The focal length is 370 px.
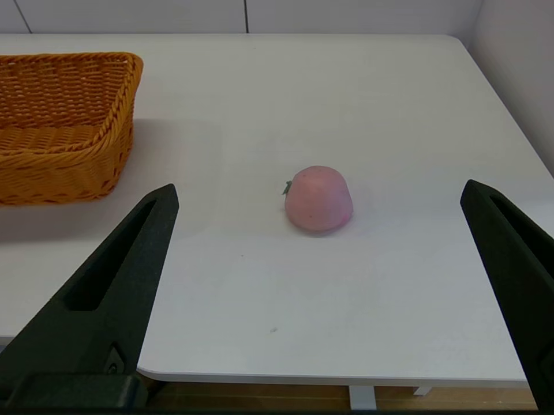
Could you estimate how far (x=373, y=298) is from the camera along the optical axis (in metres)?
0.29

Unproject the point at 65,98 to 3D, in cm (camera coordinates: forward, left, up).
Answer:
(44.4, 25.0, 12.9)

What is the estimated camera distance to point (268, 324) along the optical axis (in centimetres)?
27.7

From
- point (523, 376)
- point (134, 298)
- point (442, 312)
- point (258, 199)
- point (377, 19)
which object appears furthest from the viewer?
point (377, 19)

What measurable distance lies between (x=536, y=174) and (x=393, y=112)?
0.18 metres

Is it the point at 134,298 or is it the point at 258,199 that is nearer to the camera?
the point at 134,298

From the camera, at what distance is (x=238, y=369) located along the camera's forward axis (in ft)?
0.83

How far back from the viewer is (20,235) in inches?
13.61

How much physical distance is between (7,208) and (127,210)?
123 mm

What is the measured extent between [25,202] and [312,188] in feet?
0.90

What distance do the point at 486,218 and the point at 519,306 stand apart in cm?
2.8

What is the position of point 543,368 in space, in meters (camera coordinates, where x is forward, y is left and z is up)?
(0.081, -0.059, -0.036)

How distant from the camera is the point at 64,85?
0.43 meters

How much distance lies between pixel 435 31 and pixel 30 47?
700 mm

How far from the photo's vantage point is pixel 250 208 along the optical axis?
0.36 metres

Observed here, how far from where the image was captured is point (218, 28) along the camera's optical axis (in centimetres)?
65.9

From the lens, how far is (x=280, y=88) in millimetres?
524

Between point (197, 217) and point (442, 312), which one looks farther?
point (197, 217)

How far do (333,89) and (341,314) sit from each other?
0.34 meters

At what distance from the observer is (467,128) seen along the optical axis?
44.7cm

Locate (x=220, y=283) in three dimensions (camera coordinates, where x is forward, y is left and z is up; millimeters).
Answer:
(304, 46, -62)

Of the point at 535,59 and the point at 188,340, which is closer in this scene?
the point at 188,340

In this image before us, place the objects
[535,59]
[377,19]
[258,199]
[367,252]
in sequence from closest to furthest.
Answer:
1. [367,252]
2. [258,199]
3. [535,59]
4. [377,19]
